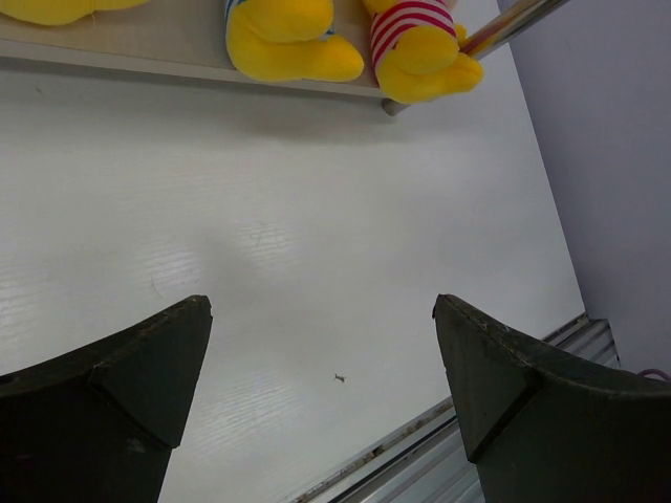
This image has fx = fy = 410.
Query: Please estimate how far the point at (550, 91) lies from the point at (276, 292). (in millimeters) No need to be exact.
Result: The straight-line distance between the point at (550, 91) and the point at (276, 292) is 661 millimeters.
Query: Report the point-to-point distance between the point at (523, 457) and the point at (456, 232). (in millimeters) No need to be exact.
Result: Measured in 3D, the distance from the point at (523, 457) to the point at (456, 232) is 469 millimeters.
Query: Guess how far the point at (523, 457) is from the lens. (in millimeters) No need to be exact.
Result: The camera is separated from the point at (523, 457) by 82 millimeters.
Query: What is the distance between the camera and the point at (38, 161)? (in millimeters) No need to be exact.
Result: The range from the camera to the point at (38, 161) is 272 millimeters.
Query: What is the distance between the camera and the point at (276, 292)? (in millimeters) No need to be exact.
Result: The distance between the camera and the point at (276, 292) comes out to 360 millimeters.
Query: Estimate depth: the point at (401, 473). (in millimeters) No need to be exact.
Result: The estimated depth of the point at (401, 473) from the camera is 398 millimeters.
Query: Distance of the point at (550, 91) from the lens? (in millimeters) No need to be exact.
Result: In this image, the depth of the point at (550, 91) is roughly 731 millimeters.
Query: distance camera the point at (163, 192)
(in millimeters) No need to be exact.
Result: The camera sees the point at (163, 192) at a depth of 318 millimeters.
